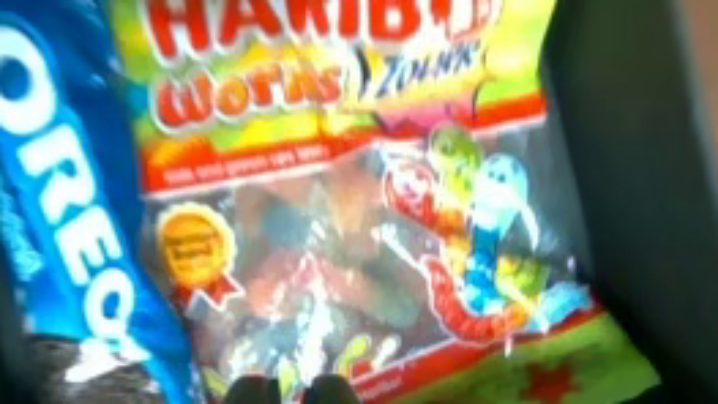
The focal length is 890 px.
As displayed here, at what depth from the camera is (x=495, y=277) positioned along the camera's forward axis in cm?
27.7

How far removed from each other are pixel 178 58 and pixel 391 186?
7.5cm

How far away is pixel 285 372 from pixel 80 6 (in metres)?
0.118

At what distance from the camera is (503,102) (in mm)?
286

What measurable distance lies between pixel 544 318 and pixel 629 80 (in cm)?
7.6

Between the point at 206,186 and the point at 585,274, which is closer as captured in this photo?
the point at 206,186

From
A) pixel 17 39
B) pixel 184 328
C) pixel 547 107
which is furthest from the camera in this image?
pixel 547 107

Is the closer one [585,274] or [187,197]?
[187,197]

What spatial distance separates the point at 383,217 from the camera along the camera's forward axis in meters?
0.272

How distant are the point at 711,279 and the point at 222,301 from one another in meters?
0.134

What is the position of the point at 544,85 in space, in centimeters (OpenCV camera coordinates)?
(6.0, -3.9, 29.5)

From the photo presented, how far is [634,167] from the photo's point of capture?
26.5 centimetres

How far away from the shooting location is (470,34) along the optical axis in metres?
0.266

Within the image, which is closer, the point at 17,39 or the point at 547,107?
the point at 17,39

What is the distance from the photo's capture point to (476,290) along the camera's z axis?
0.909ft

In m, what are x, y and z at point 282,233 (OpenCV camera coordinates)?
(-0.023, 0.009, 0.261)

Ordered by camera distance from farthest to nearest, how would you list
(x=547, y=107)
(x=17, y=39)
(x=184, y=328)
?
(x=547, y=107) → (x=184, y=328) → (x=17, y=39)

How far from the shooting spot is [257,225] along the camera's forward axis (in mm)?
260

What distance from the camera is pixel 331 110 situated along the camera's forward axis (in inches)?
10.47

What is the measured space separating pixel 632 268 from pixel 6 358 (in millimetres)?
189

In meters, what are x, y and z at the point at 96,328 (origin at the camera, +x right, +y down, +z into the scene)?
(-0.068, 0.033, 0.229)

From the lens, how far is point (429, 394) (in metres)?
0.275

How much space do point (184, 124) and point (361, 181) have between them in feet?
0.183
